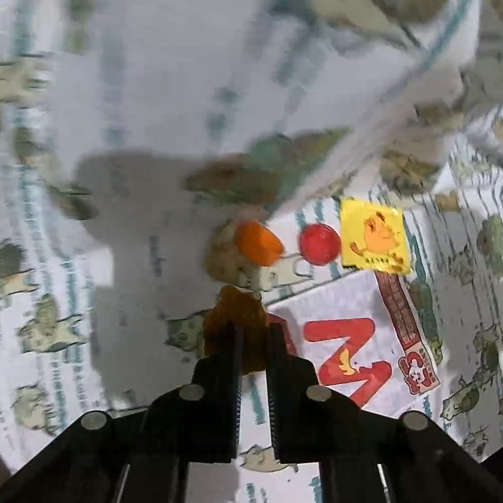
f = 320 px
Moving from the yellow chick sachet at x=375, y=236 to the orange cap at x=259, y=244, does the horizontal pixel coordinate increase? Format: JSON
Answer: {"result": "no"}
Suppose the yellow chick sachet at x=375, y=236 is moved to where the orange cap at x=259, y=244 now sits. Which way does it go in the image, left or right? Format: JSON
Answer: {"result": "left"}
